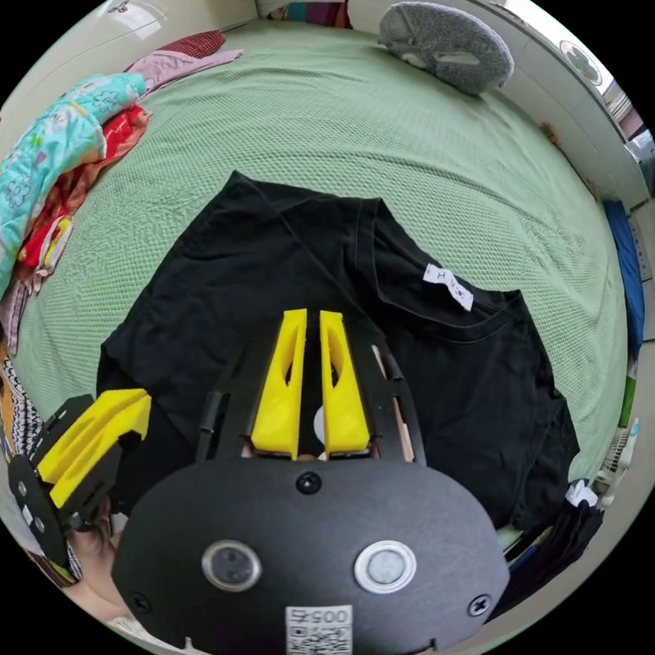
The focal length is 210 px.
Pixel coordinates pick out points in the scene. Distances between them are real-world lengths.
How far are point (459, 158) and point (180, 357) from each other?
40.9cm

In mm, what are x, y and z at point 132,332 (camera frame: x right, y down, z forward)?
(-177, 6, 144)

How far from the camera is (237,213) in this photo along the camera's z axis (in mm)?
158

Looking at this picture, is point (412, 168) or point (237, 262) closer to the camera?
point (237, 262)

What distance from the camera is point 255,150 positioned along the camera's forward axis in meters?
0.180

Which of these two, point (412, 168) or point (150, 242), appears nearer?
point (150, 242)

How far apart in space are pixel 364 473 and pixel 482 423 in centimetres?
19.9

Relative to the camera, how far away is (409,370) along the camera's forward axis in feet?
0.548

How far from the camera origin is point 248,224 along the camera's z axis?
15.9cm

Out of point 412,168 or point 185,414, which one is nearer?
point 185,414

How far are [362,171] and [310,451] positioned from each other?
10.58 inches

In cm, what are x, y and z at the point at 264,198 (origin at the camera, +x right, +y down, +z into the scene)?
(-5.4, -11.2, 15.9)

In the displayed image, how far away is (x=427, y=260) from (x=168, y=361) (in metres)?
0.243

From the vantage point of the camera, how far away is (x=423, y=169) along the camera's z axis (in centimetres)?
19.4

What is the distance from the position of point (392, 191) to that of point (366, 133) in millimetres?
102

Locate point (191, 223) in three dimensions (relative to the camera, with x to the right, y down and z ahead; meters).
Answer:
(-0.123, -0.095, 0.155)

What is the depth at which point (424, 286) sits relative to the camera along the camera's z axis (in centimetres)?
16.8

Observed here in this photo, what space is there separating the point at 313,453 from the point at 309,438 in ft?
0.046

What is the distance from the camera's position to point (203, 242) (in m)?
0.156

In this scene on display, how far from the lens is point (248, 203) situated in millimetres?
159

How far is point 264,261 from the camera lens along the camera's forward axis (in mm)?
160
